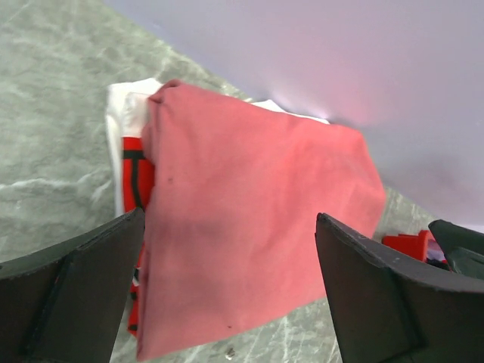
The sideways correction needed to align the end effector with the cloth at (247,174) is 1.1 centimetres right.
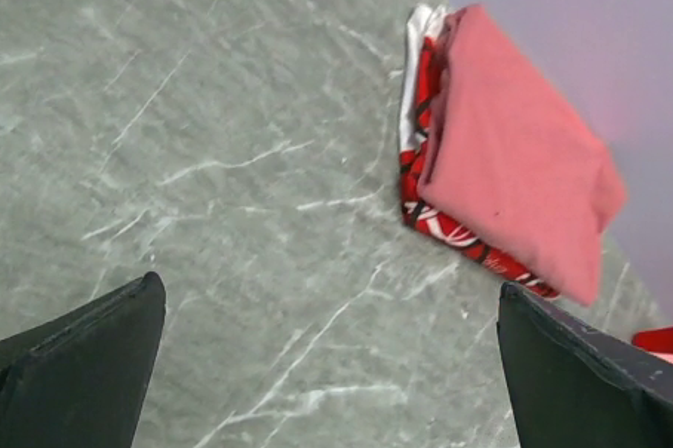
The sideways correction needed to align the end effector with the cloth at (518,168) is 15.1 centimetres right.
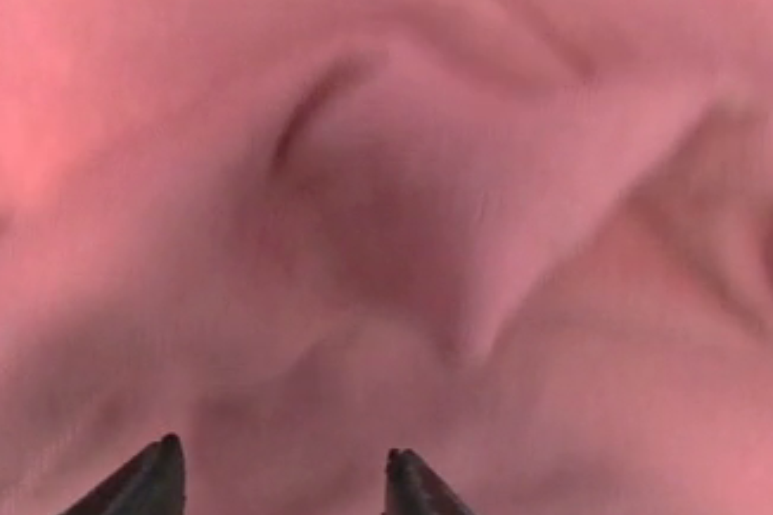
The sideways correction needed to align the end effector with the cloth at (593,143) is 4.1 centimetres right.
